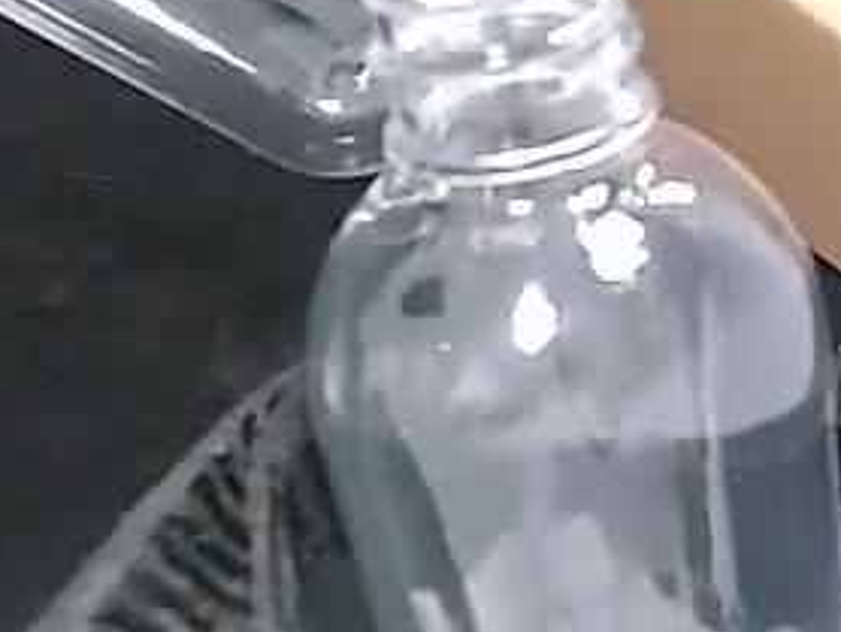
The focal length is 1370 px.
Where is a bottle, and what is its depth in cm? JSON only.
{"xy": [570, 388], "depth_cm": 10.7}
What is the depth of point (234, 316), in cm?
21.0
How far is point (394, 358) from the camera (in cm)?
11.0
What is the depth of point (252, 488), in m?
0.115
